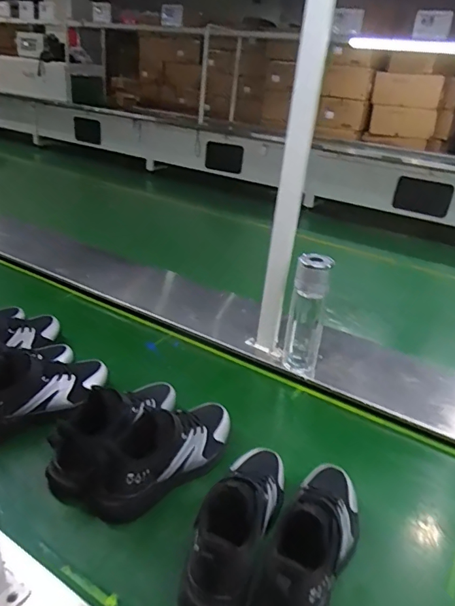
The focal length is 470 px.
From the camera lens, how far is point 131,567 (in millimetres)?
605

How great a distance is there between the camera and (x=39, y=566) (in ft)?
1.842

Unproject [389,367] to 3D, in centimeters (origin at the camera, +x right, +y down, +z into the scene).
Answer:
(38.4, 15.3, 110.8)

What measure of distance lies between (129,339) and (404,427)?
622mm

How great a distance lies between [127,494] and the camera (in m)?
0.641

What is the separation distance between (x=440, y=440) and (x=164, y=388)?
1.695 feet

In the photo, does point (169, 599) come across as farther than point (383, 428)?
No

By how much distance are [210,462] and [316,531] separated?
0.259 metres

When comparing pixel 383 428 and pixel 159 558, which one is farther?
pixel 383 428

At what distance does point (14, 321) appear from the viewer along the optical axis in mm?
958

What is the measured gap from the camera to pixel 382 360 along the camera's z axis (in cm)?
110.5

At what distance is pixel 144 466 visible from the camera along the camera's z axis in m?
0.640

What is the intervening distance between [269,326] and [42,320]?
489 mm

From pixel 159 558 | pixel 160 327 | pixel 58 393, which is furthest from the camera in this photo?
pixel 160 327

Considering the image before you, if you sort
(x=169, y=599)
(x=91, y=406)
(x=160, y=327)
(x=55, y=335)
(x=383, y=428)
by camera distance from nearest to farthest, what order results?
(x=169, y=599) < (x=91, y=406) < (x=383, y=428) < (x=55, y=335) < (x=160, y=327)

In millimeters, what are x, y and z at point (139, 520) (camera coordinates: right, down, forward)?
(-128, 316, 679)

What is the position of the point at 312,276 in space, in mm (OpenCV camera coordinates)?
(166, -52, 910)

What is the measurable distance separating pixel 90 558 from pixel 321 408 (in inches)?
20.35

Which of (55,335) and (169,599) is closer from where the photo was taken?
(169,599)

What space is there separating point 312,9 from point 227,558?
0.822 metres

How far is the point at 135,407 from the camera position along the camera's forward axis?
74.2cm

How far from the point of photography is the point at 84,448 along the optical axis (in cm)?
66.5

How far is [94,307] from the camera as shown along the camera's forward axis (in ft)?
3.736
